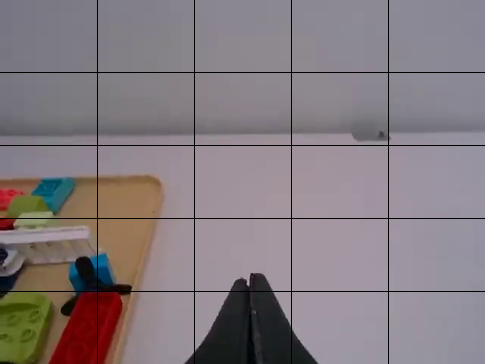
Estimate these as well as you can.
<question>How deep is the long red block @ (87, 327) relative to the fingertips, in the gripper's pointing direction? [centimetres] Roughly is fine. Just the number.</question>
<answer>9</answer>
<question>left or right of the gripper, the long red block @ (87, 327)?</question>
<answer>left</answer>
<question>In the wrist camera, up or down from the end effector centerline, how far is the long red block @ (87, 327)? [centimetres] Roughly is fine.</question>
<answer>down by 13</answer>
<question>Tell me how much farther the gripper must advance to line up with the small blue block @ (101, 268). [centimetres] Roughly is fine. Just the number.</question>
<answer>13</answer>
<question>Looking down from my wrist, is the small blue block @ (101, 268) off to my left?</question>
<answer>Yes</answer>
